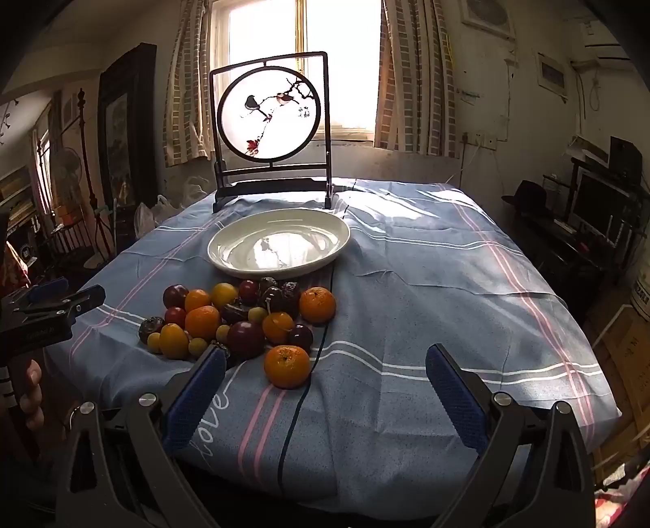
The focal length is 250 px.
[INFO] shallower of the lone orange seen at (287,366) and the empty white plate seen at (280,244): the lone orange
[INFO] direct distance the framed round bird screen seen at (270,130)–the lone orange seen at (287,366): 66.0 cm
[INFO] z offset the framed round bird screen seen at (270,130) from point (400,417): 44.1 cm
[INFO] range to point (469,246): 44.0 cm
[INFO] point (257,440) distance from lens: 16.3 cm
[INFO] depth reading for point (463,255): 41.7 cm
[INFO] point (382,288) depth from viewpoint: 33.6 cm
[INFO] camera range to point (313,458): 15.2 cm
